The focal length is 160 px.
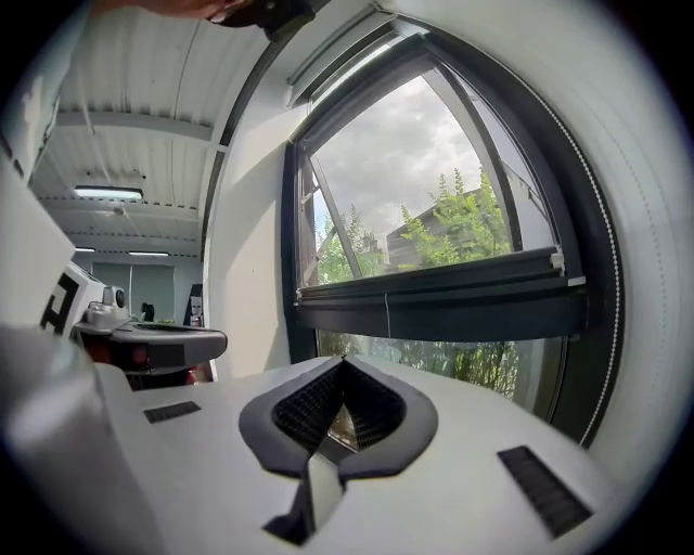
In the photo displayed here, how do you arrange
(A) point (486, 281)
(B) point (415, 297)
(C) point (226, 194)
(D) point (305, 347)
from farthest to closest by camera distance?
(D) point (305, 347), (C) point (226, 194), (B) point (415, 297), (A) point (486, 281)

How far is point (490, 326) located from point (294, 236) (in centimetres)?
60.6

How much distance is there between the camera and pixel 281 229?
0.59 metres

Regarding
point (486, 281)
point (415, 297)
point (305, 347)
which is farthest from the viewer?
point (305, 347)

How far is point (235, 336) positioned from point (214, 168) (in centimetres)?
220.2

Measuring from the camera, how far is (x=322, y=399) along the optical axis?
80mm

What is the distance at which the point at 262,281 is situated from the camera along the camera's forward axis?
51.3 cm

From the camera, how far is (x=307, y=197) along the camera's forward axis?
2.212 feet

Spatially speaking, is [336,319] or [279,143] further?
[279,143]

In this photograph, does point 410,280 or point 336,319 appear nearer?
point 410,280

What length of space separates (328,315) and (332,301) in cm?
5.3

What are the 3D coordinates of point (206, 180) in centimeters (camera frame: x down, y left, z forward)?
(-121.5, 176.5, 155.7)

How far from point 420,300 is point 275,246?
1.649 ft

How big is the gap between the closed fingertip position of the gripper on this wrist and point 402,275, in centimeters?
24.7

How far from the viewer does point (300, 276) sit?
572mm

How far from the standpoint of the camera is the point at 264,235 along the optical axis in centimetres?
53.5

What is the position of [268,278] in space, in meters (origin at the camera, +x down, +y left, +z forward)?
(0.008, 0.260, 0.529)

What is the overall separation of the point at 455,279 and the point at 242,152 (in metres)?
0.79

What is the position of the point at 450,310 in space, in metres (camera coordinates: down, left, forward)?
(0.060, -0.182, 0.253)

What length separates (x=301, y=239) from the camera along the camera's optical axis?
605 millimetres

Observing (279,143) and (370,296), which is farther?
(279,143)

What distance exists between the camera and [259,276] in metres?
0.51

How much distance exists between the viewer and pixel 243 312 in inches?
17.66

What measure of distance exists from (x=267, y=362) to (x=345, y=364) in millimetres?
510

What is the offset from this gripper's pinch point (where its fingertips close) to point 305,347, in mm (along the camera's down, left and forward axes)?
(221, 145, 484)

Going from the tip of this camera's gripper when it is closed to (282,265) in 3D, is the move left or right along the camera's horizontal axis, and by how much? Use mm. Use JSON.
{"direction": "left", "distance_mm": 220}

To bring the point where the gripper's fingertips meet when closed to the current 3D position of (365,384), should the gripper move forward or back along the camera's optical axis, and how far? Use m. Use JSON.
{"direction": "back", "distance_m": 0.026}
